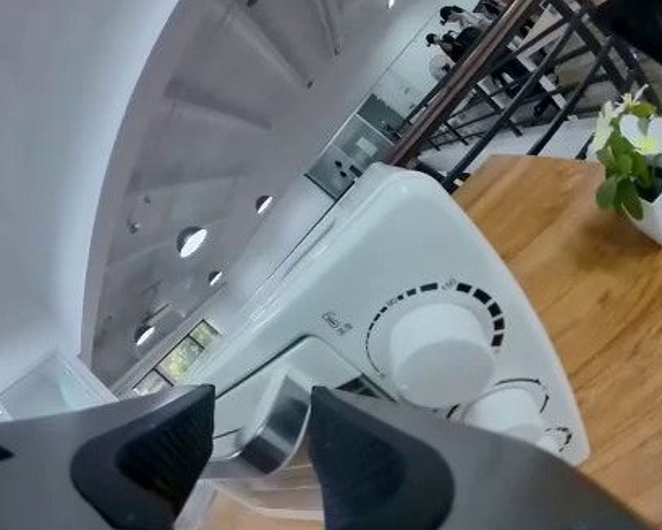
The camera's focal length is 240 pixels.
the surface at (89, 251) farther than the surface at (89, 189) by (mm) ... 187
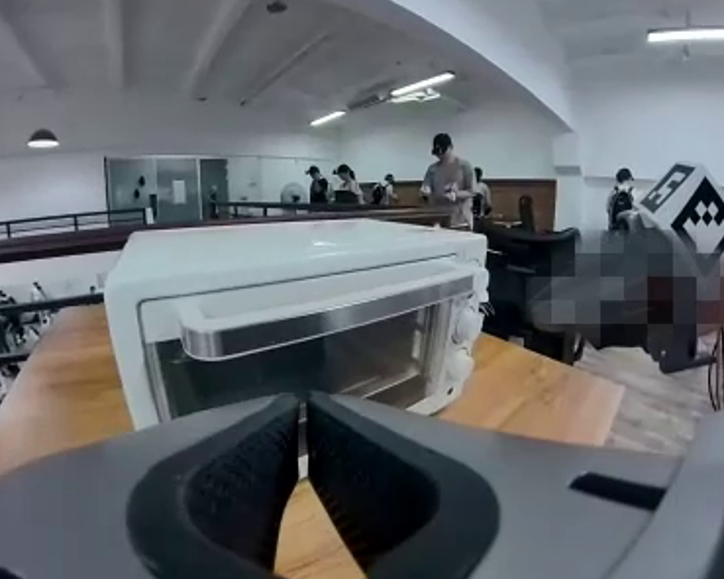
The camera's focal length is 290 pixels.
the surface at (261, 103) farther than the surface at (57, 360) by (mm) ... 4251
